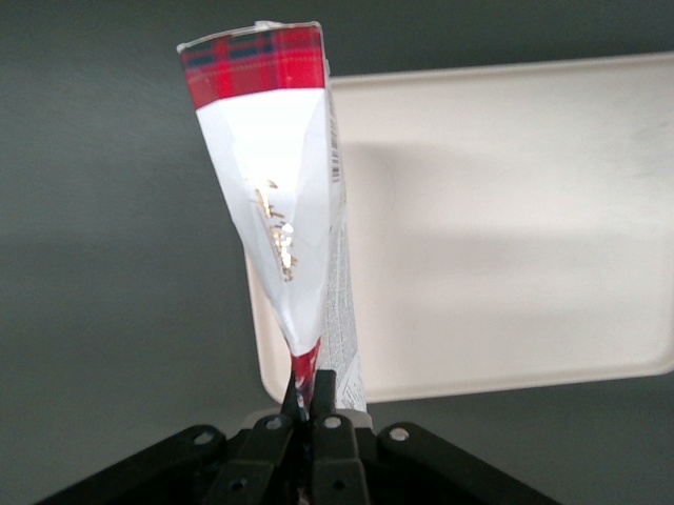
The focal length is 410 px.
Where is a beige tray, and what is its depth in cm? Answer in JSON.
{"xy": [511, 188], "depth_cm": 33.3}
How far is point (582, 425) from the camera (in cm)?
38.0
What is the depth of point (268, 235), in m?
0.124
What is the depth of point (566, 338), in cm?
36.1
